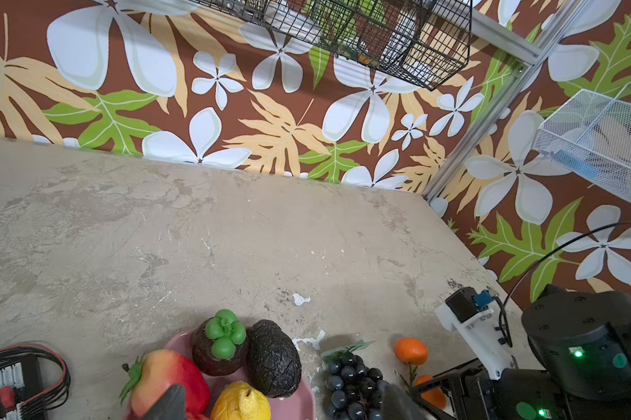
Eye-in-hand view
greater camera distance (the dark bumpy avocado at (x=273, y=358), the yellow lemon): the dark bumpy avocado
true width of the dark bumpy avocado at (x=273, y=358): 5.7 centimetres
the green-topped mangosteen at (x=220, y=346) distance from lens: 28.0 centimetres
